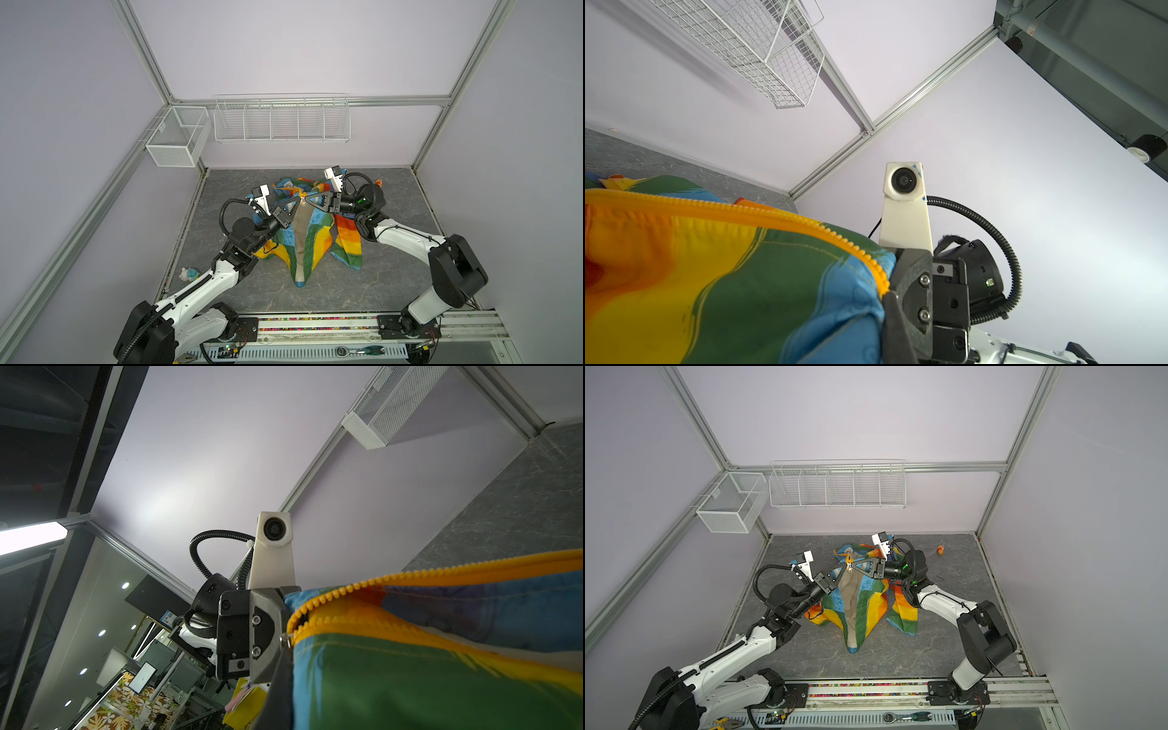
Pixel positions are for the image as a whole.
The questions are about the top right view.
What is the distance between the camera and point (673, 33)?
Answer:
0.375 meters
If I'm looking through this camera, how far away is the lilac walls at (1003, 135)?
Answer:
0.758 meters
Point (909, 362) is how far from the lilac walls at (1003, 135)?
Answer:
0.830 meters
From this vantage point, how far off is point (909, 362)?
Answer:
0.058 meters
Of point (707, 62) and point (1068, 242), which one is farther from the camera?
Answer:
point (1068, 242)
